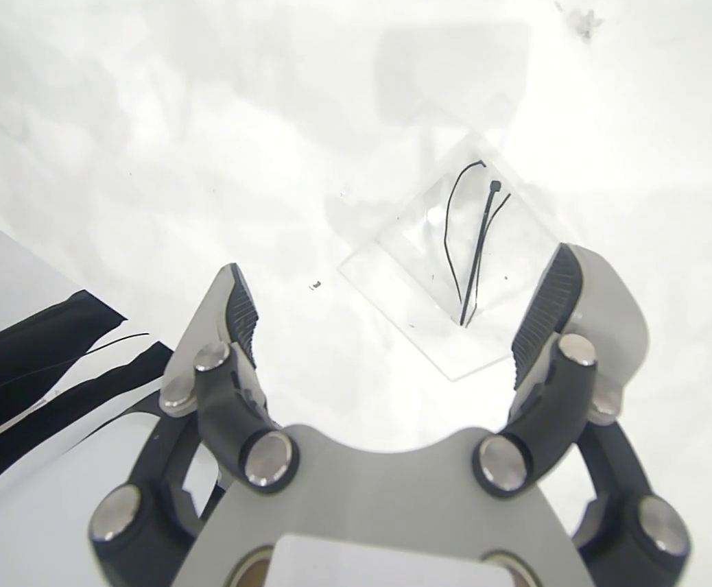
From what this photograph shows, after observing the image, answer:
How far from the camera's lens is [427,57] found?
0.407 feet

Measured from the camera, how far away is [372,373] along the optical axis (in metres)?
0.264

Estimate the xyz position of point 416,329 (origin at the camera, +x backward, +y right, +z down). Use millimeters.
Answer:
(-220, 44, 24)

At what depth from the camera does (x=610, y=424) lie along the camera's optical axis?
0.074 m

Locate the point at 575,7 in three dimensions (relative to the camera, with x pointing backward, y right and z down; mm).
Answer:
(-95, 86, -112)

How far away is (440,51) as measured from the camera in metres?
0.120

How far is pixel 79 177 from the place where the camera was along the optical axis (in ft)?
0.883

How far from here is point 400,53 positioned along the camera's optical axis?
0.128m

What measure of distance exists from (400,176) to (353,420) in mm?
235

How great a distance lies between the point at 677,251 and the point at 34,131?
0.445m

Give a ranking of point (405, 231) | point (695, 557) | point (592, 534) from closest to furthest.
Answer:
point (592, 534), point (405, 231), point (695, 557)

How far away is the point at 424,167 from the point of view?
0.506 feet

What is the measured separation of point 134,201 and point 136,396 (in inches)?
13.36

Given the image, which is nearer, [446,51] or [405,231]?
[446,51]

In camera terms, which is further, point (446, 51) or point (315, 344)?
point (315, 344)

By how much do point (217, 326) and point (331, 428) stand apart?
0.260 m

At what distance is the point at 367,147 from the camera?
6.30 inches
